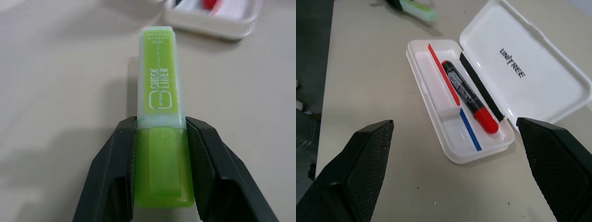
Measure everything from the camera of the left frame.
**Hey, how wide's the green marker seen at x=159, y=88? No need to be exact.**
24 millimeters

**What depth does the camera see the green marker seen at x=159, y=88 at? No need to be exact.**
100 millimeters

